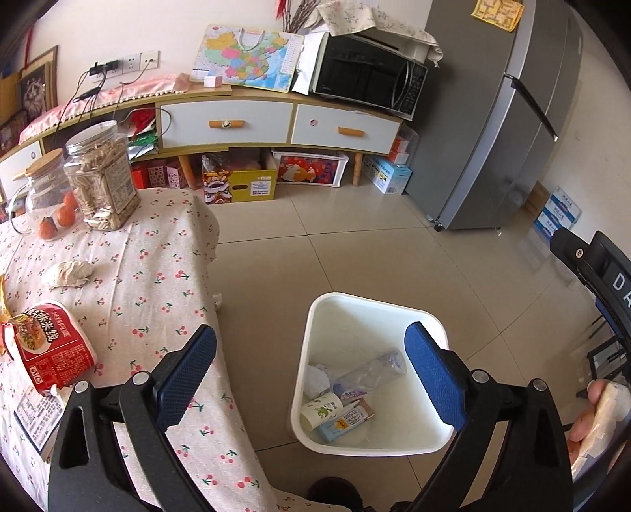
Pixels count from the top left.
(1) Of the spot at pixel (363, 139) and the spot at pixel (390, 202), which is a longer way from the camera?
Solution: I'd go with the spot at pixel (390, 202).
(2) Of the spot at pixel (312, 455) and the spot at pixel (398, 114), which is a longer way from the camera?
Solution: I'd go with the spot at pixel (398, 114).
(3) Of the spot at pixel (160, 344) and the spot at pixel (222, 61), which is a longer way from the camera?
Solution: I'd go with the spot at pixel (222, 61).
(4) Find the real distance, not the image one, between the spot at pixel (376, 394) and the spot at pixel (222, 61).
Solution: Around 118.7 centimeters, point to point.
